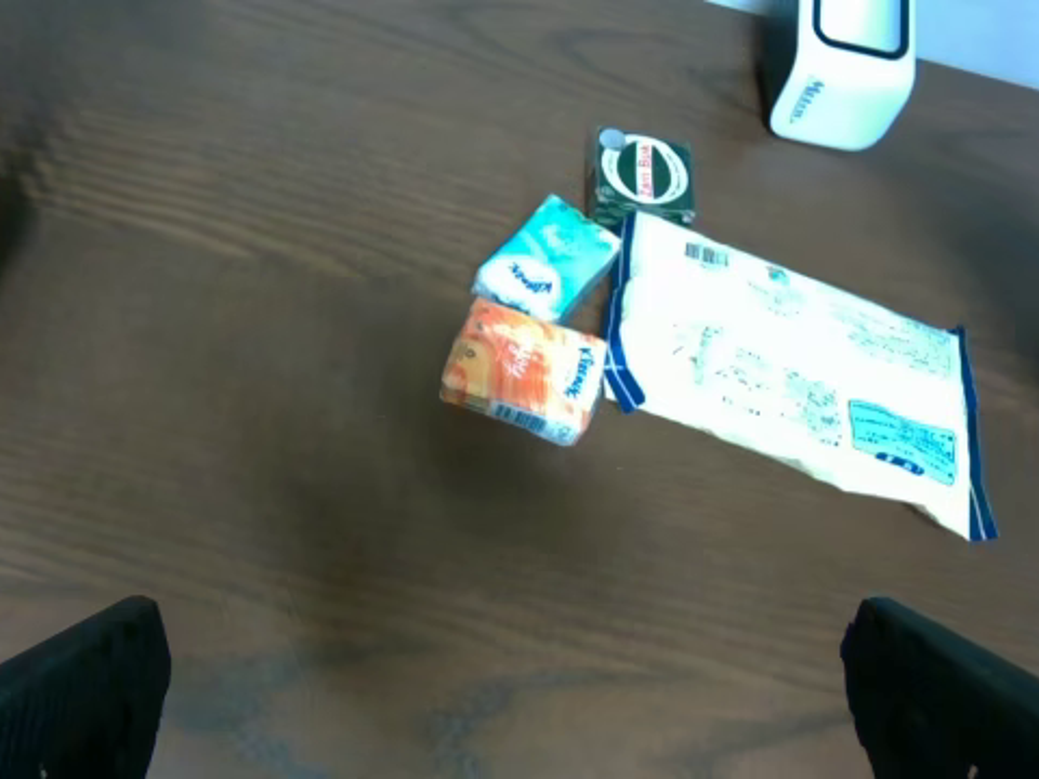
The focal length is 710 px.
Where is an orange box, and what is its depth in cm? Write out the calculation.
Position in the image: (522, 375)
Opposite edges: (452, 347), (595, 397)
Size in pixels = sqrt((595 - 452)^2 + (397 - 347)^2) = 151 px
True size: about 7.4 cm
Depth = focal length * true size / size in pixels = 710 * 7.4 / 151 = 34.8 cm
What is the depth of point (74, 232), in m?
0.364
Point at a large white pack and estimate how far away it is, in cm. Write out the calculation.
Position in the image: (763, 358)
Opposite edges: (611, 303), (977, 438)
Size in pixels = sqrt((977 - 611)^2 + (438 - 303)^2) = 390 px
True size: about 20.6 cm
Depth = focal length * true size / size in pixels = 710 * 20.6 / 390 = 37.5 cm
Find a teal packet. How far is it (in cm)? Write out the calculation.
Position in the image: (550, 262)
Opposite edges: (513, 237), (582, 297)
Size in pixels = sqrt((582 - 513)^2 + (297 - 237)^2) = 91 px
True size: about 4.9 cm
Depth = focal length * true size / size in pixels = 710 * 4.9 / 91 = 38.2 cm
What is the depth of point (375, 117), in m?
0.441
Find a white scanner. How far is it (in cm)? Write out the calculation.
Position in the image: (838, 42)
Opposite edges: (763, 75), (914, 75)
Size in pixels = 914 - 763 = 151 px
True size: about 9.9 cm
Depth = focal length * true size / size in pixels = 710 * 9.9 / 151 = 46.5 cm
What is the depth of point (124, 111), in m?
0.407
